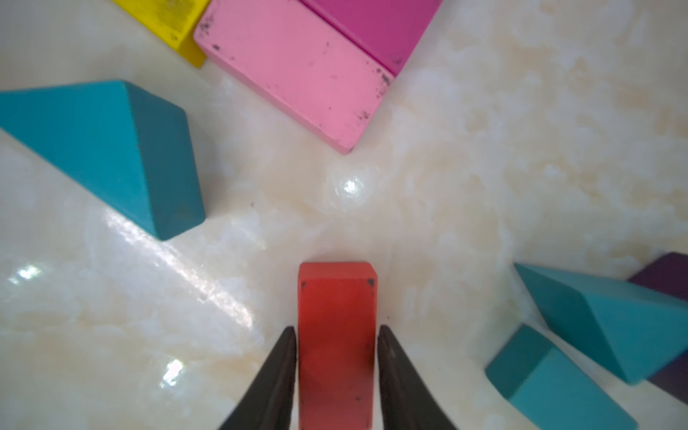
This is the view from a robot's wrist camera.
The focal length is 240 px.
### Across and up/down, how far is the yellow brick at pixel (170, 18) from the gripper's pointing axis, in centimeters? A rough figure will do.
Aligning the claw with the yellow brick at pixel (170, 18) in the tool frame takes 5 centimeters left and 10 centimeters up.

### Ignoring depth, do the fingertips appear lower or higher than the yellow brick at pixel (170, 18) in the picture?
The fingertips are lower in the picture.

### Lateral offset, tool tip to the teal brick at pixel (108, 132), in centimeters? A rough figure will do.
Relative to the jaws, the side-to-side position of the teal brick at pixel (108, 132) is 6 centimeters left.

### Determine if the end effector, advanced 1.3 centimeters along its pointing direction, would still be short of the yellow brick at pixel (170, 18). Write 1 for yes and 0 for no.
1

